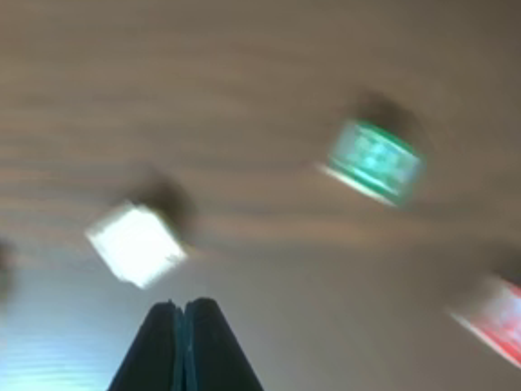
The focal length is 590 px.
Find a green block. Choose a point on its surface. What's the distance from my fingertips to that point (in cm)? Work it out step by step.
Where the fingertips would meet: at (174, 344), depth ≈ 9.5 cm
Green block: at (375, 162), depth ≈ 29.8 cm
Ahead = object depth − fingertip depth = 29.8 − 9.5 = 20.3 cm
Right of the fingertips ≈ 10.2 cm
Down from the fingertips ≈ -1.8 cm
Straight-line distance = √(ahead² + right² + down²) = √(20.3² + 10.2² + (-1.8)²) = 22.8 cm
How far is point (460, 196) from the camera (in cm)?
32.1
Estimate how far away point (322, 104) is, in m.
0.33
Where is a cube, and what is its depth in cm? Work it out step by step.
Location: (131, 234)
Edge pixels: (107, 265), (167, 222)
Size in pixels = √((167 − 107)² + (265 − 222)²) = 74 px
Actual size ≈ 3.9 cm
Distance from the camera = focal length × actual size ÷ size in pixels = 590 × 3.9 ÷ 74 = 31.1 cm
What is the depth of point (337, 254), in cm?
32.5
